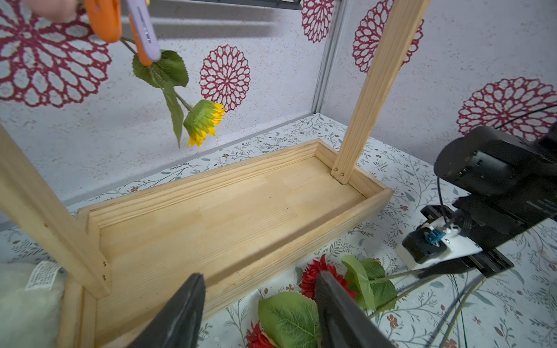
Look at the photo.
If the green leaf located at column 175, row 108 gets towed away from the middle of the image, which side goes first, right or left? Answer: left
In the camera's view, shifting the gripper which way, left or right, would narrow the sideways gap to the green leaf? Answer: left
